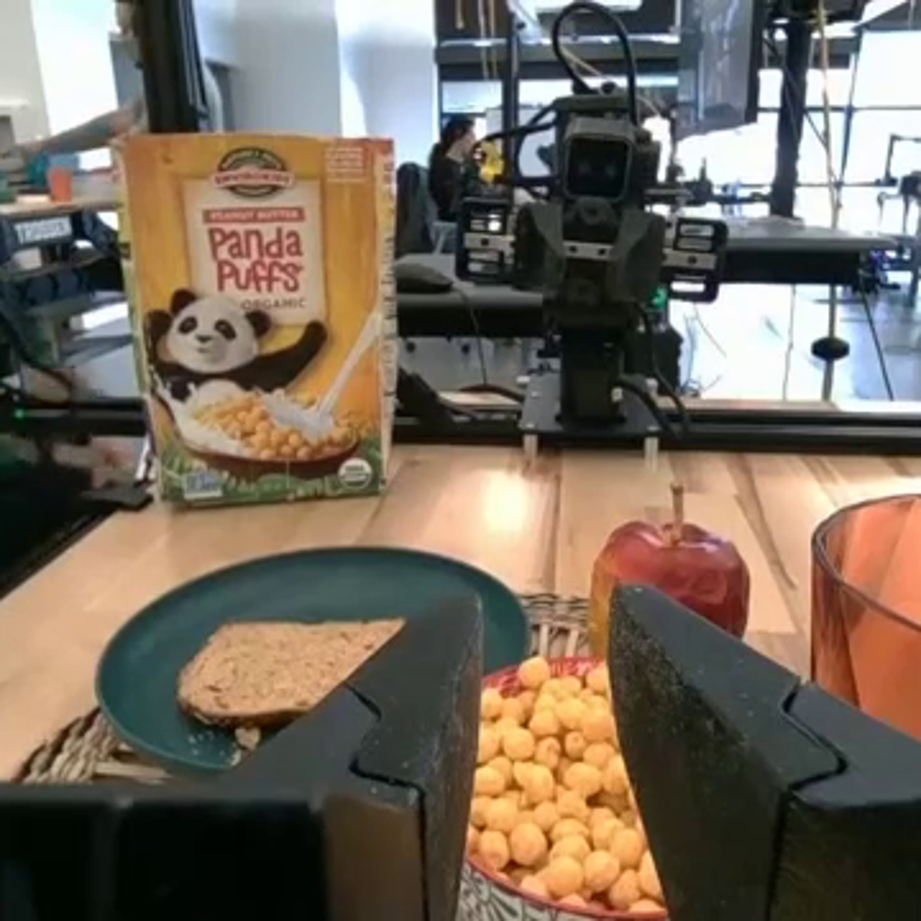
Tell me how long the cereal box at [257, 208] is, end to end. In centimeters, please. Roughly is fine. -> 26
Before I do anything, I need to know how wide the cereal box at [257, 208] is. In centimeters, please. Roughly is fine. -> 18
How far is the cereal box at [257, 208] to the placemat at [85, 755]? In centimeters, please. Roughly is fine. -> 37
